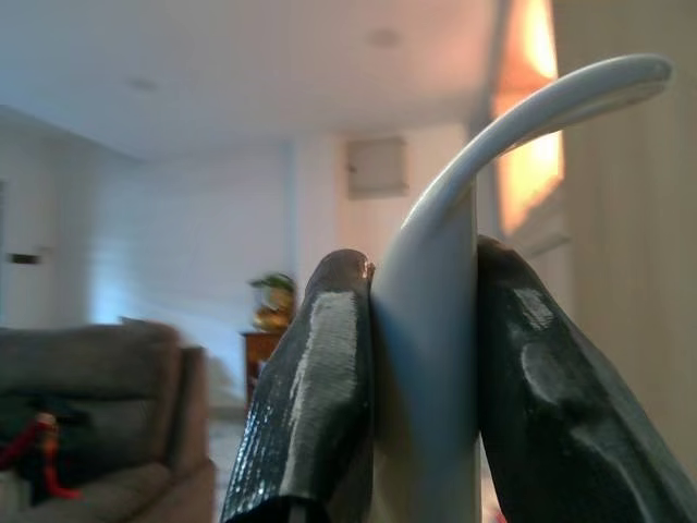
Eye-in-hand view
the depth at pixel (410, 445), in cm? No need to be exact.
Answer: Pixel (410, 445) sits about 7 centimetres away.
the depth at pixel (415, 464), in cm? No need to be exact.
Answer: Pixel (415, 464) sits about 7 centimetres away.
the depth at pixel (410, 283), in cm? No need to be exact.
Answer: Pixel (410, 283) sits about 7 centimetres away.
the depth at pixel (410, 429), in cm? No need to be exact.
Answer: Pixel (410, 429) sits about 7 centimetres away.
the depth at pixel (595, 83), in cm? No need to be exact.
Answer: Pixel (595, 83) sits about 6 centimetres away.
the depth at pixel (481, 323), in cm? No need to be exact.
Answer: Pixel (481, 323) sits about 7 centimetres away.
